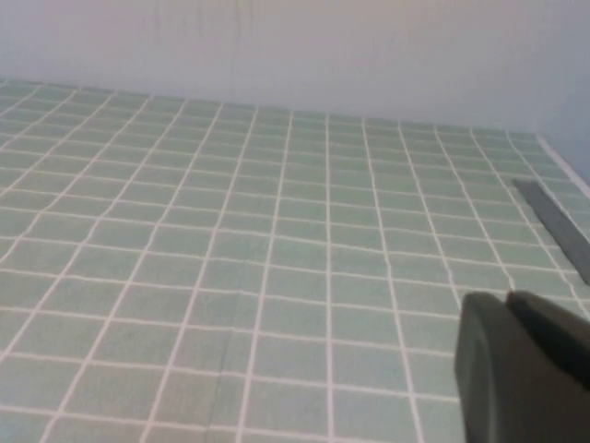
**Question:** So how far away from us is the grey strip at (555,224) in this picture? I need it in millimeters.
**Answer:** 588

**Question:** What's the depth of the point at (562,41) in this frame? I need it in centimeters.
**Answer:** 77.3

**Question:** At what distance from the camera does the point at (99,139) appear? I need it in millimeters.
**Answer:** 664

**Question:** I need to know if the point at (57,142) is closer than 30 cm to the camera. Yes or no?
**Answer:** No.

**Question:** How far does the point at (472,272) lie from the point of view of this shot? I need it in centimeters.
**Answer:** 49.0

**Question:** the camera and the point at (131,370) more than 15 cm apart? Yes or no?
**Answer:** Yes.

